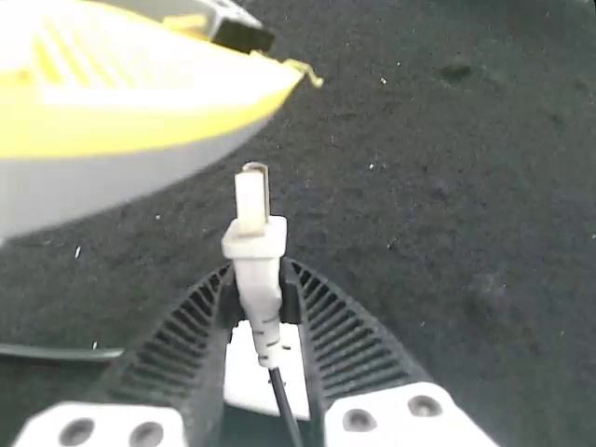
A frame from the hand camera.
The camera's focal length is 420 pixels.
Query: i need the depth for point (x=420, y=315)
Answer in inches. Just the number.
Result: 7.2
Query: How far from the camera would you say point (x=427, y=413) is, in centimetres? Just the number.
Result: 7.5
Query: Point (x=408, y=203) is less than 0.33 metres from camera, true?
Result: yes
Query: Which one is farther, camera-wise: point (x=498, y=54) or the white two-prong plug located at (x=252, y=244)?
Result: point (x=498, y=54)
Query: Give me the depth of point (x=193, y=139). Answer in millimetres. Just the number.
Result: 61
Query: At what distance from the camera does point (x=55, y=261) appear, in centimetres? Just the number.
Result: 16.9
